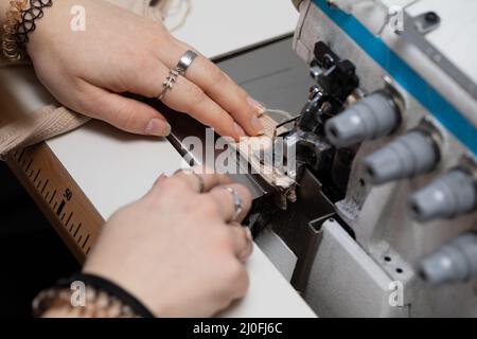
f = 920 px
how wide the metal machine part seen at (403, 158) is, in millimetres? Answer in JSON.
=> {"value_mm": 21}
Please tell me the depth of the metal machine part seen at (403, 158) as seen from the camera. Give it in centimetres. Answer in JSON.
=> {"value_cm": 48.3}
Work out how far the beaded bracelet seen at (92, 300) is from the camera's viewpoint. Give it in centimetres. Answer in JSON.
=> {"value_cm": 48.7}
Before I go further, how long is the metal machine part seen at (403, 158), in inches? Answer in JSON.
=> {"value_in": 1.6}
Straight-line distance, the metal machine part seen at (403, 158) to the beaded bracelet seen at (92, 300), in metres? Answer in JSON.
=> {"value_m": 0.180}
